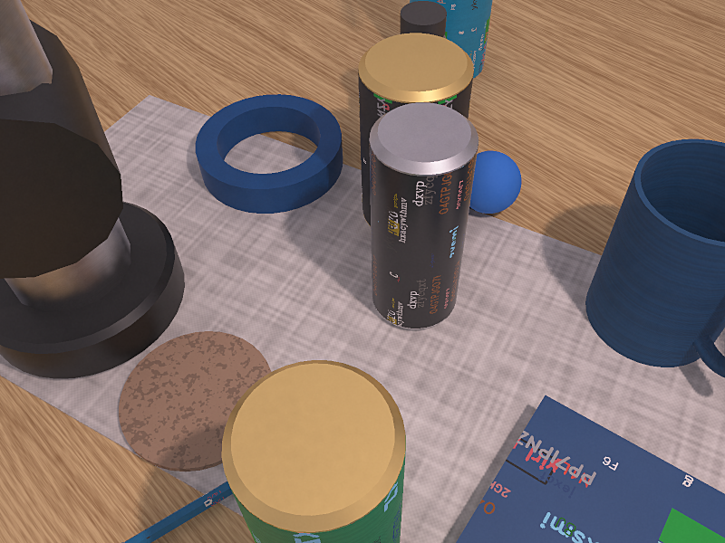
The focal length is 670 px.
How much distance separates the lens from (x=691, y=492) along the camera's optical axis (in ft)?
1.060

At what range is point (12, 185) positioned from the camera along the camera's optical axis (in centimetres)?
29.5

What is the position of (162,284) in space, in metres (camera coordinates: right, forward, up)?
(-0.118, 0.397, -0.008)

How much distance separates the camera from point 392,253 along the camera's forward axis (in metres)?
0.360

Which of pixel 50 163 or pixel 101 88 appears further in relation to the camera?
pixel 101 88

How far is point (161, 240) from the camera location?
41.7cm

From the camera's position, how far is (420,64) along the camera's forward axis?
379mm

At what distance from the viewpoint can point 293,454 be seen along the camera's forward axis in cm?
23.3

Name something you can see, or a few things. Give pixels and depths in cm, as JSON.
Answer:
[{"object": "can", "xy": [317, 456], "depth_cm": 23.3}, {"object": "ball", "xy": [495, 182], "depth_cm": 44.1}, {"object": "coaster", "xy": [188, 398], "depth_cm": 38.1}]

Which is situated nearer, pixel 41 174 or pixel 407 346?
pixel 41 174

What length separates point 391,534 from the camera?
0.268 metres

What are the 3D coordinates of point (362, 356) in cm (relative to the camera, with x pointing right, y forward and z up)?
(0.0, 40.1, -5.1)

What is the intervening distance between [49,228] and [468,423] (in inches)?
9.38

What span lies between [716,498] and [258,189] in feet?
1.058

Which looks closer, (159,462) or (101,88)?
(159,462)

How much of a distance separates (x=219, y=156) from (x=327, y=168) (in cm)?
7.9

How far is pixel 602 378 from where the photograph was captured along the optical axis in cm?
38.8

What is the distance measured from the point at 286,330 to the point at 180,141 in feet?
0.676
